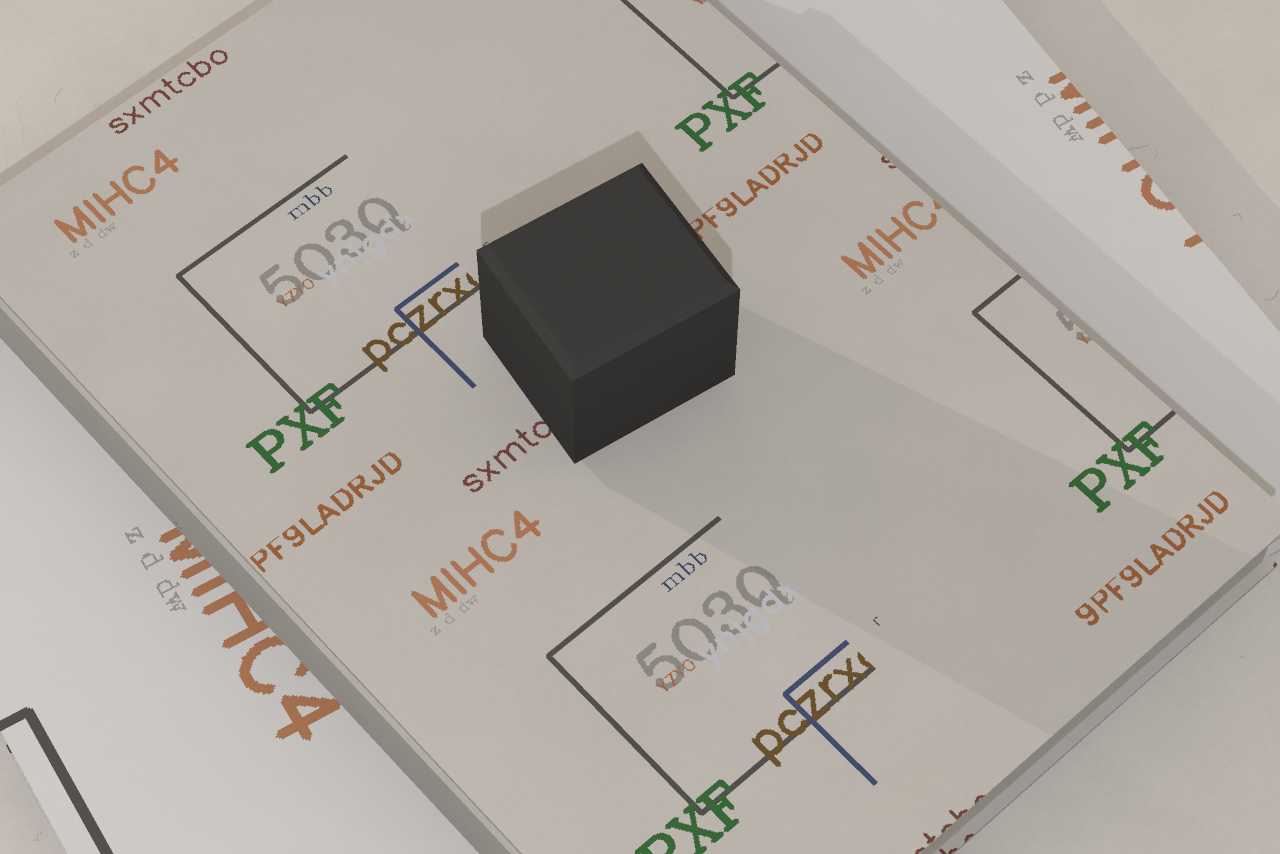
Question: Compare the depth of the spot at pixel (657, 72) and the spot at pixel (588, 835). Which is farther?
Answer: The spot at pixel (657, 72).

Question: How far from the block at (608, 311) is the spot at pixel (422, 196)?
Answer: 5.9 cm.

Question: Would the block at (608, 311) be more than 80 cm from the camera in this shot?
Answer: Nope.

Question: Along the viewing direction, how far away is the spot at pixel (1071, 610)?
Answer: 45.8 cm.

